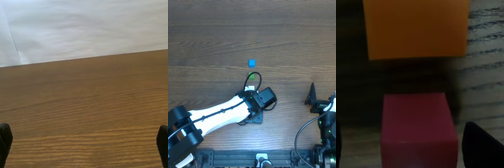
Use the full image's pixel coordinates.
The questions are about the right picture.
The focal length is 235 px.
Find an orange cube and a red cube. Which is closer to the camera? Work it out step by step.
Orange cube: at (414, 1), depth ≈ 5.6 cm
Red cube: at (418, 134), depth ≈ 7.9 cm
Compare the depths: 5.6 < 7.9
Closer: orange cube
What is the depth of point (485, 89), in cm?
9.8
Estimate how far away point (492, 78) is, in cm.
9.6
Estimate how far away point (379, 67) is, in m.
0.09
